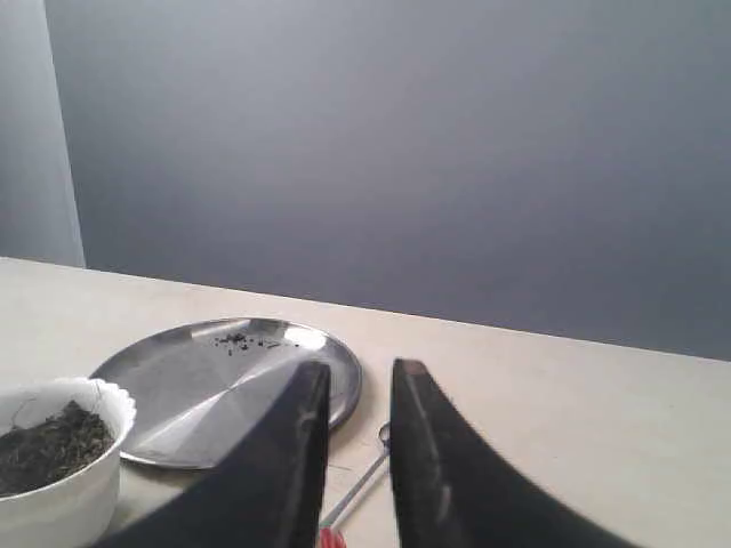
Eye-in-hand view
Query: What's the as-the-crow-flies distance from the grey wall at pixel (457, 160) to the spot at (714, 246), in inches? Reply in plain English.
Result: Around 15.1 in.
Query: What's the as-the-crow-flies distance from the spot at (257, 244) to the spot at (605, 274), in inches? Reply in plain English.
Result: Around 23.2 in.
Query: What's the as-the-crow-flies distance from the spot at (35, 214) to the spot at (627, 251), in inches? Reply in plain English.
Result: Around 43.2 in.
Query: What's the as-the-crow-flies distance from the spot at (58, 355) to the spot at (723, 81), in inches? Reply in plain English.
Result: Around 35.3 in.
